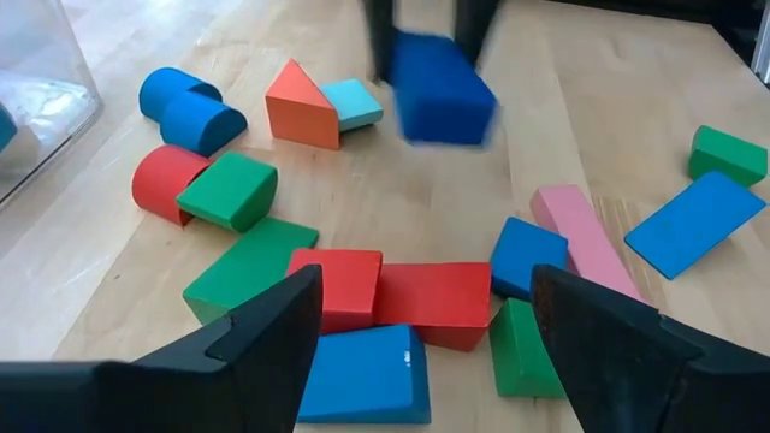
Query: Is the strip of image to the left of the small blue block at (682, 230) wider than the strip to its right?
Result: Yes
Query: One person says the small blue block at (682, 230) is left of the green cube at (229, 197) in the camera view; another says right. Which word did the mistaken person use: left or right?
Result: Left
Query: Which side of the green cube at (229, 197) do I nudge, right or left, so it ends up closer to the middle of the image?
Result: Left
